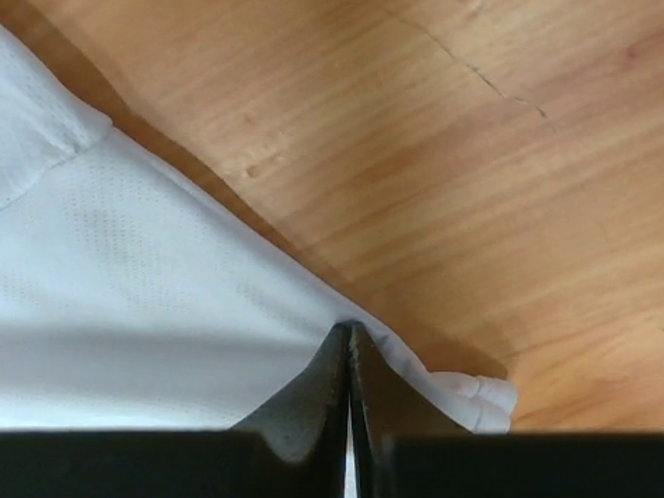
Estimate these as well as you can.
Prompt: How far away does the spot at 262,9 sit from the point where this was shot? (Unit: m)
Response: 0.111 m

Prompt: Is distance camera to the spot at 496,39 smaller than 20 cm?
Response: yes

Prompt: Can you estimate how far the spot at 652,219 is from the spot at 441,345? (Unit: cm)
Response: 6.2 cm

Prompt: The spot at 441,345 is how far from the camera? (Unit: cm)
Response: 14.9 cm

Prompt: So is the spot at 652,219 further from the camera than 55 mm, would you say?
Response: yes

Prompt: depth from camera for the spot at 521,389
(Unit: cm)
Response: 15.5 cm

